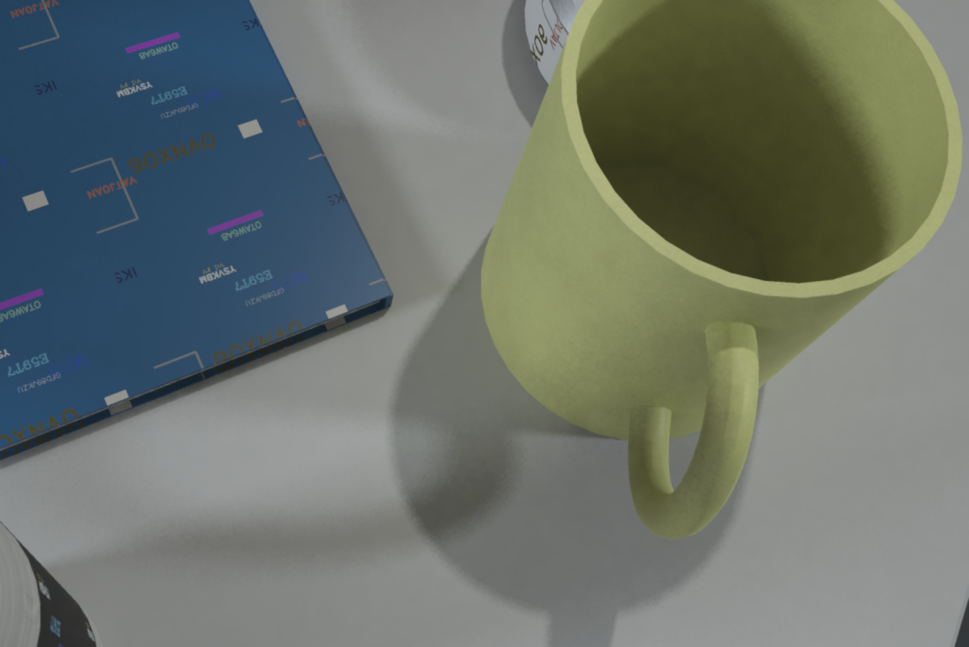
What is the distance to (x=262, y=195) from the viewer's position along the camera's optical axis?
12.89 inches

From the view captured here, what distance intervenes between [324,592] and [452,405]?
0.058 metres

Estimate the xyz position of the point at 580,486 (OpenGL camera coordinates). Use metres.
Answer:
(0.025, -0.042, -0.322)

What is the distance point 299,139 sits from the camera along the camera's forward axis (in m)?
0.335

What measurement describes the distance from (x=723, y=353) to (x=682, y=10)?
0.089 metres

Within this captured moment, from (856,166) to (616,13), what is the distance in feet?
0.233

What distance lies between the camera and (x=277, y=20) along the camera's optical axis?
1.175 ft

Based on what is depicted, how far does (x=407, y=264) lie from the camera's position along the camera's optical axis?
337mm

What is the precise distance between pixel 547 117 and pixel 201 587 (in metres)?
0.140

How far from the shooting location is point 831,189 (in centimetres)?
30.9

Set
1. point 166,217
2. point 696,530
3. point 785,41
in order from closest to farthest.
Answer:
point 696,530 → point 785,41 → point 166,217

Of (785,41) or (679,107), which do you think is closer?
(785,41)

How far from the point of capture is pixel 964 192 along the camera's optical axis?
1.231 feet

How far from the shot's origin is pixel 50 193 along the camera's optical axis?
1.044 ft

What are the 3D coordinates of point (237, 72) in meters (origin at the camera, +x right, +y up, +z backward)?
(-0.068, 0.069, -0.339)

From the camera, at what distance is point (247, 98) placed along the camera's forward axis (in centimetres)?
33.7

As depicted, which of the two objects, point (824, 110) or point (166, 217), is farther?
point (166, 217)

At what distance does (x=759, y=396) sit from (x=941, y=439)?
0.053 meters

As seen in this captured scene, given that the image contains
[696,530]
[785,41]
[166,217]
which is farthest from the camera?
[166,217]

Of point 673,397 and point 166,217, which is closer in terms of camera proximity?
point 673,397

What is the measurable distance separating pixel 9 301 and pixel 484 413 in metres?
0.122

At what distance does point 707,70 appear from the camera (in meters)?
0.311

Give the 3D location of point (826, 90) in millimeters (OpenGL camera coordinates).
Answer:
(81, 55, -295)
